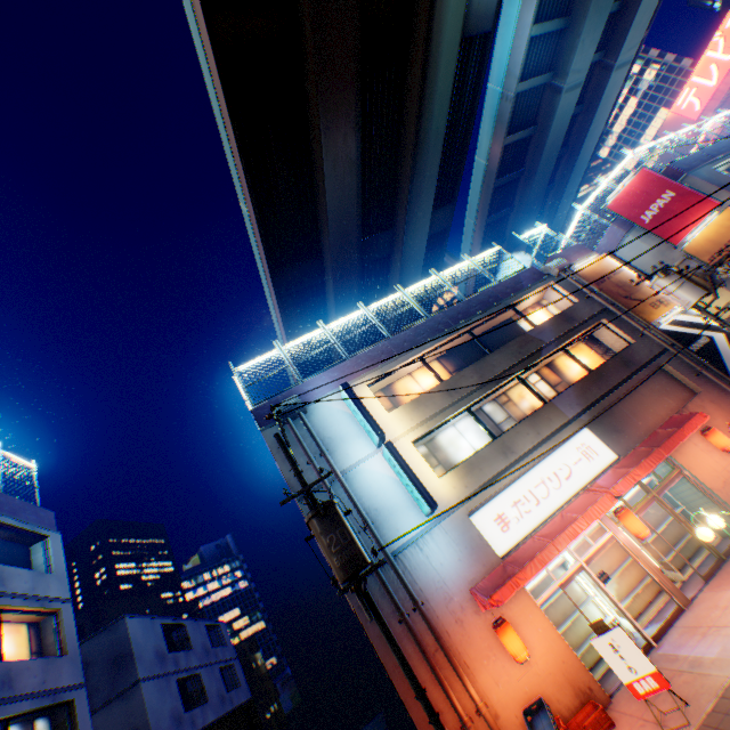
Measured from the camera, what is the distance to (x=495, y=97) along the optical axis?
27062mm

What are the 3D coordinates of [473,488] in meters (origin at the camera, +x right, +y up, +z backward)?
(3.67, -4.17, -12.31)

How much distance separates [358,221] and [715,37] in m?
62.2

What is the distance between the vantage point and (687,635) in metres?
9.36

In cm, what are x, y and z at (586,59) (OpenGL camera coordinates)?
(1542, 2121, -2538)

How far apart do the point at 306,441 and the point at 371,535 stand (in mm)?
3899

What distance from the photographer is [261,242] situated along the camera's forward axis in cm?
2417

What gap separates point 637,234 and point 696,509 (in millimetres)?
14918

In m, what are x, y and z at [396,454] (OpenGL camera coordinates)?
(1.03, -2.95, -12.04)

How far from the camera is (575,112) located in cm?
3048

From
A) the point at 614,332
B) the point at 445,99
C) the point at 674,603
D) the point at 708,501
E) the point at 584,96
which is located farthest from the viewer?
the point at 584,96

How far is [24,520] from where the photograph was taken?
14.1 m

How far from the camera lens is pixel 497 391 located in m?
15.5

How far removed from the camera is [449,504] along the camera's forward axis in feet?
39.4

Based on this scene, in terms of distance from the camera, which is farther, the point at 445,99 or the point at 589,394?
the point at 445,99

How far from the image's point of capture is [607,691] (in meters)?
9.66

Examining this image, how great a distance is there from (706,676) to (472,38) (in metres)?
30.8

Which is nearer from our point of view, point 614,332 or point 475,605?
point 475,605

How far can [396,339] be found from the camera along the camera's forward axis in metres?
16.1

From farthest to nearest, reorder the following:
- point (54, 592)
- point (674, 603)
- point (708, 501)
point (54, 592) → point (708, 501) → point (674, 603)

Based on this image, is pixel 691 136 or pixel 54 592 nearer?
pixel 54 592

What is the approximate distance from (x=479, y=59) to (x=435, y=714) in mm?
32684

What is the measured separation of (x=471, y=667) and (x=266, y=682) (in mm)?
69059
